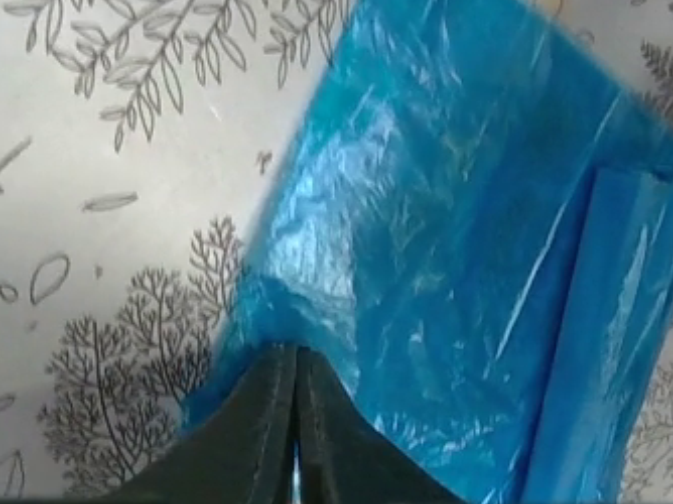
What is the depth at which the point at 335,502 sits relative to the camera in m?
0.075

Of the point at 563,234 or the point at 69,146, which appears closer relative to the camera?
the point at 69,146

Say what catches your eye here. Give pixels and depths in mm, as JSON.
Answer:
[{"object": "trash bag", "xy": [480, 263], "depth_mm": 176}]

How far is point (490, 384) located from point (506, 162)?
5.3cm

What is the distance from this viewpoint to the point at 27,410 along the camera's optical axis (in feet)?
0.411

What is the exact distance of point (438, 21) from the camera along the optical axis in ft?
0.496

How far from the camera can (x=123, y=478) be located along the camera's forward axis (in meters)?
0.139

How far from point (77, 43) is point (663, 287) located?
0.497ft

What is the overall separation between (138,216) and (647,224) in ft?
0.394

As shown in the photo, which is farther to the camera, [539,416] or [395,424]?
[539,416]

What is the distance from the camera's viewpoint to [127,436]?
137mm

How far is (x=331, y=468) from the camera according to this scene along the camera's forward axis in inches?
3.39

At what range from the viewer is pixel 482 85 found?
0.532ft

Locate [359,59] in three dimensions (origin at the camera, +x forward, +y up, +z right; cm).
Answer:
(14.4, 3.5, 0.4)

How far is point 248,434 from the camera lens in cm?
9.7

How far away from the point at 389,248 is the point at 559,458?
0.081m

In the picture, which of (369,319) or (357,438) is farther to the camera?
(369,319)

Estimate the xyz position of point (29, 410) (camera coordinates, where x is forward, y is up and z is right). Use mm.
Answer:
(125, -26, -50)
